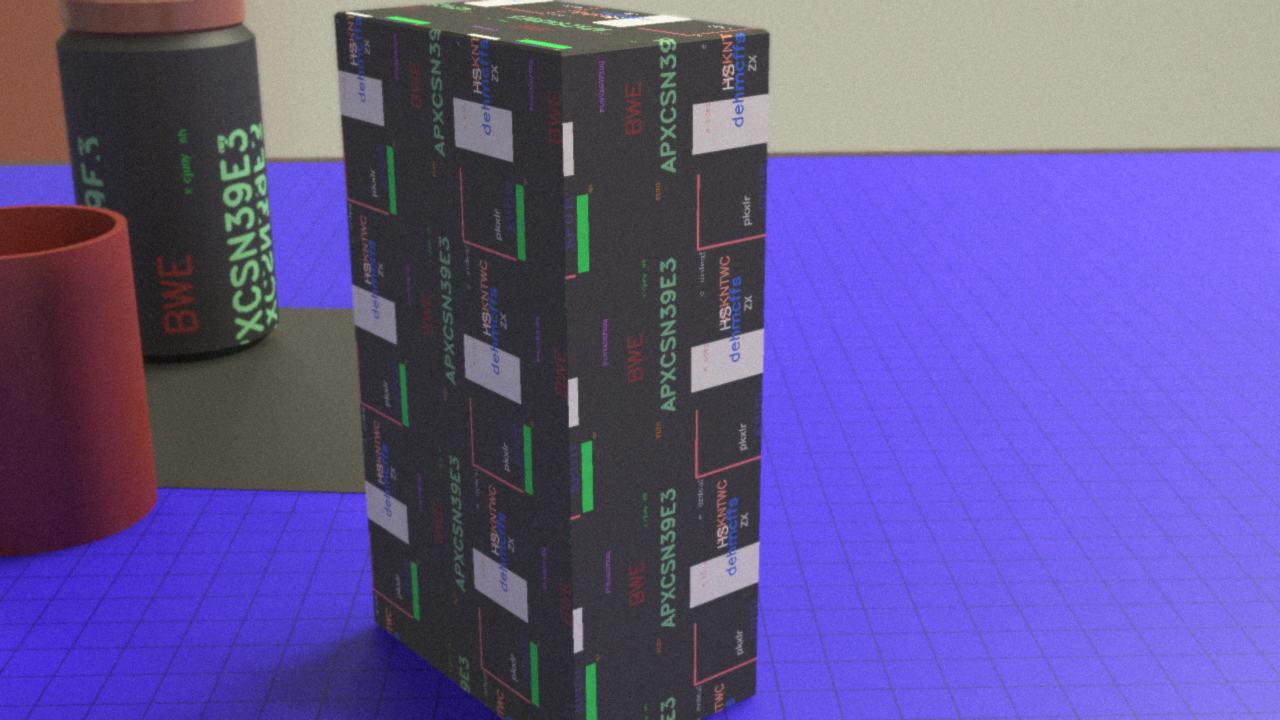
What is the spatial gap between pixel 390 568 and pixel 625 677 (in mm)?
85

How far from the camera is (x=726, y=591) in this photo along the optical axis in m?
0.383

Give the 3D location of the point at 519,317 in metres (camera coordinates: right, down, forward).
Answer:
(-0.027, -0.009, 0.345)

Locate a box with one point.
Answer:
(561,347)

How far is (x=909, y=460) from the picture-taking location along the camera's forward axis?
1.798ft

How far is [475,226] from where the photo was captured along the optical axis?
352mm

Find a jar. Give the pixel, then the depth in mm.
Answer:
(175, 164), 618 mm

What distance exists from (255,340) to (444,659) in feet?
0.953

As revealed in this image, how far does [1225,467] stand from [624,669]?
27.1 centimetres

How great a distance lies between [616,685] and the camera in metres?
0.367

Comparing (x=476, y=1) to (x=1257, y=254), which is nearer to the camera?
(x=476, y=1)

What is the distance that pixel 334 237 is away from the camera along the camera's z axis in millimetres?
849

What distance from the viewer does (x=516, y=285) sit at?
34.3cm

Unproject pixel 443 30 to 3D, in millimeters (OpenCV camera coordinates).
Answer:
(-43, -73, 347)

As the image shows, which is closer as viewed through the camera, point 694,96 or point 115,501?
point 694,96

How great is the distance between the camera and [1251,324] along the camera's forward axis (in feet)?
2.276

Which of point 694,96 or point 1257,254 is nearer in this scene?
point 694,96

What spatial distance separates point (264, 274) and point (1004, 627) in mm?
362

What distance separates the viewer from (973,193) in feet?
3.090
